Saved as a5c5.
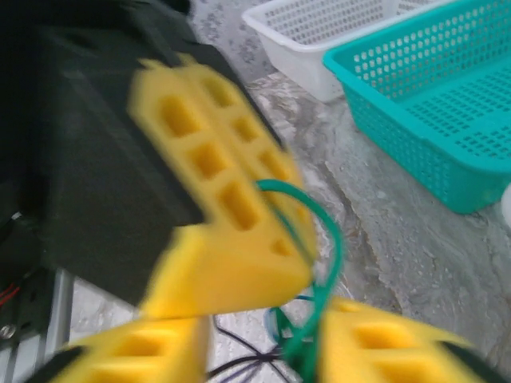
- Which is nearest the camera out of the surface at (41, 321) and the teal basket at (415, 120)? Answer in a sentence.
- It looks like the teal basket at (415, 120) is nearer.
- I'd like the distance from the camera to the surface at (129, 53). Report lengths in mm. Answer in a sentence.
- I'd estimate 70 mm.
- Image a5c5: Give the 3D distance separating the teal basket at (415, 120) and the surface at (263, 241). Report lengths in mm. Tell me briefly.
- Just about 250 mm.
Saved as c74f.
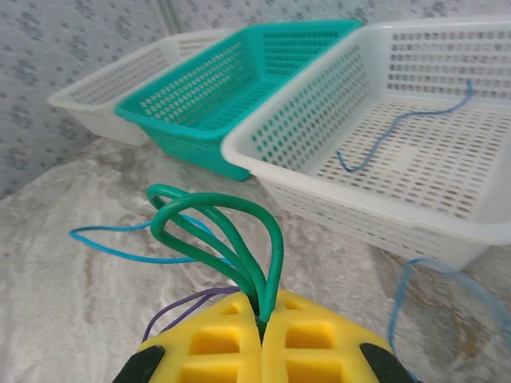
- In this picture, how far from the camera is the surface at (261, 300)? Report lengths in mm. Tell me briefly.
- Close to 82 mm.
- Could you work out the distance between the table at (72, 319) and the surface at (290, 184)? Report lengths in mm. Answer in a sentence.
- They're about 282 mm apart.
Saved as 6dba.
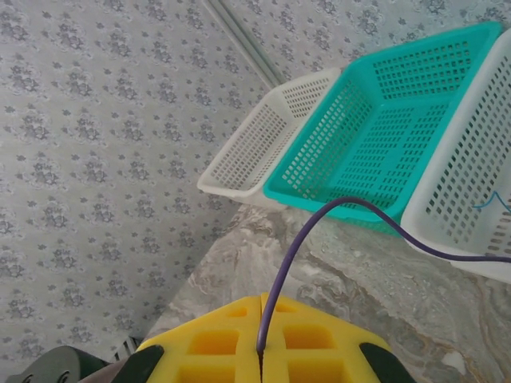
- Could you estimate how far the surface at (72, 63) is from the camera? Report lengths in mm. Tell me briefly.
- Approximately 590 mm.
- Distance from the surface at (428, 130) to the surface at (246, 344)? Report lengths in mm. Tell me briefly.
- About 555 mm apart.
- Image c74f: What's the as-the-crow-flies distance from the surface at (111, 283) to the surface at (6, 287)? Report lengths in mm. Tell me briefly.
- roughly 161 mm
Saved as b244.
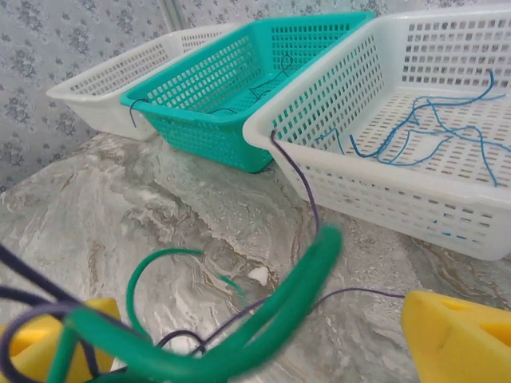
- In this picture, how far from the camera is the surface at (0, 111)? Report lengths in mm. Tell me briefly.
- Maybe 572 mm.
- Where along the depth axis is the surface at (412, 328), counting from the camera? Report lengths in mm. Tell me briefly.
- About 89 mm from the camera.
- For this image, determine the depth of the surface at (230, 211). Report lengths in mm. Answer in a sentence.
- It's 374 mm away.
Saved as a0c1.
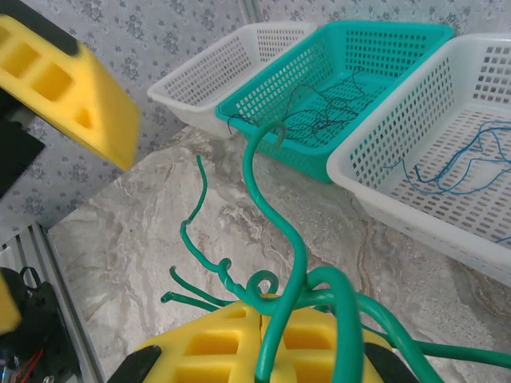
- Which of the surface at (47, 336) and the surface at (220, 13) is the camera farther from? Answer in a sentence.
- The more distant is the surface at (220, 13).
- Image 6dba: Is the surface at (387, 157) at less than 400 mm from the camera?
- no
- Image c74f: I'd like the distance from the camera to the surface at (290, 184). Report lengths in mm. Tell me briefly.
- Around 250 mm.
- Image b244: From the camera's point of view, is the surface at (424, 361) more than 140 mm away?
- no
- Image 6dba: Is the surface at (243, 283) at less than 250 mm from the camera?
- no
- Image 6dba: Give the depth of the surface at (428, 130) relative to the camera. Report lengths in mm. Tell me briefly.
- 518 mm or so.
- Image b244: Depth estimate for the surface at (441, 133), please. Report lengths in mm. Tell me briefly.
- About 376 mm from the camera.
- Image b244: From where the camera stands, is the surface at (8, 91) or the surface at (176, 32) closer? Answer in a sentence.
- The nearer one is the surface at (8, 91).
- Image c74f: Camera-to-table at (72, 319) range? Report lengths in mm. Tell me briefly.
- Close to 335 mm.
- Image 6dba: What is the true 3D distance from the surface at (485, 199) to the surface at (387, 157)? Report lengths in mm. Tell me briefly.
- Approximately 191 mm.
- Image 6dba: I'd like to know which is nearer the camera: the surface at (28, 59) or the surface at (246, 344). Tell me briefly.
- The surface at (246, 344), it seems.
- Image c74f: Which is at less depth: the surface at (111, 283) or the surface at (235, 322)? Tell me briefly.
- Should be the surface at (235, 322).
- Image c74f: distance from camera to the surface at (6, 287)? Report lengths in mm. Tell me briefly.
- About 399 mm.
